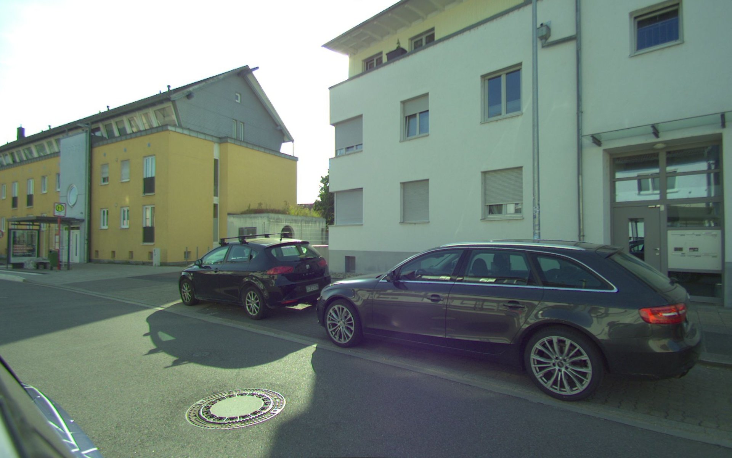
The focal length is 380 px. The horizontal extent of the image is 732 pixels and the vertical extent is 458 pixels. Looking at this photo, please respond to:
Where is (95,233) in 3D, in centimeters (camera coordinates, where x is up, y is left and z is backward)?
(-37, 1723, -2479)

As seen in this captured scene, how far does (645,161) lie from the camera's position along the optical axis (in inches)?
427

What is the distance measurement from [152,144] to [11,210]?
20.2 metres

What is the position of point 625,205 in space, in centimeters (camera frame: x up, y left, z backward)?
(52, -629, -903)

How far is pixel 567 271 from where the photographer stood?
12.8ft

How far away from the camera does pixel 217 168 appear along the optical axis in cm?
2417

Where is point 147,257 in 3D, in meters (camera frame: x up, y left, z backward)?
(-1.66, 12.23, -21.88)

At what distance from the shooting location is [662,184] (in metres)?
9.50

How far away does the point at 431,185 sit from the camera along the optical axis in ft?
39.6

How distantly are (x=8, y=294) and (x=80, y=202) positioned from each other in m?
16.5

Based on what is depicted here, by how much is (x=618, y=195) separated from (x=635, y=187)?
124cm

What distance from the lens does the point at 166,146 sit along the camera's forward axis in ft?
69.5

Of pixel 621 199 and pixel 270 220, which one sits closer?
pixel 621 199

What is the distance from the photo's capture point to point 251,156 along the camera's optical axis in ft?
83.8

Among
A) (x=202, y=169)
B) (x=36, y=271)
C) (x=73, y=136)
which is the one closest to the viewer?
(x=36, y=271)

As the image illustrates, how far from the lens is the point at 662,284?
3.24 meters

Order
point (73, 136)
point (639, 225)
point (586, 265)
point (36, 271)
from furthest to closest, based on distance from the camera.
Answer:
point (73, 136)
point (36, 271)
point (639, 225)
point (586, 265)

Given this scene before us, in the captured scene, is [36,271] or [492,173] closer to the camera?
[492,173]

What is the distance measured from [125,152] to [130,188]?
226 cm

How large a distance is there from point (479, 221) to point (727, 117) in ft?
17.9

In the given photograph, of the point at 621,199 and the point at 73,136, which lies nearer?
the point at 621,199

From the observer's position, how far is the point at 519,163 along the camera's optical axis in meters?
10.2

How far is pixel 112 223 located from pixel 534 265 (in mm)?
26423
